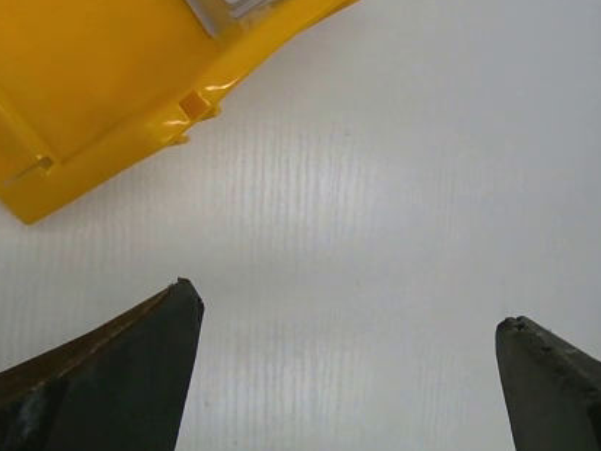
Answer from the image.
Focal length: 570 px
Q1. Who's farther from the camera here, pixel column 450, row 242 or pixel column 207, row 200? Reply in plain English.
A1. The farther one is pixel column 450, row 242.

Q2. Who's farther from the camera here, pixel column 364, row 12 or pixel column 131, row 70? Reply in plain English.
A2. The farther one is pixel column 364, row 12.

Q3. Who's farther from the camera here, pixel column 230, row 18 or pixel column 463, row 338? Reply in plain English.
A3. The farther one is pixel column 463, row 338.

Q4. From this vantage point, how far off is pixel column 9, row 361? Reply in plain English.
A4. I'd estimate 22.8 centimetres.

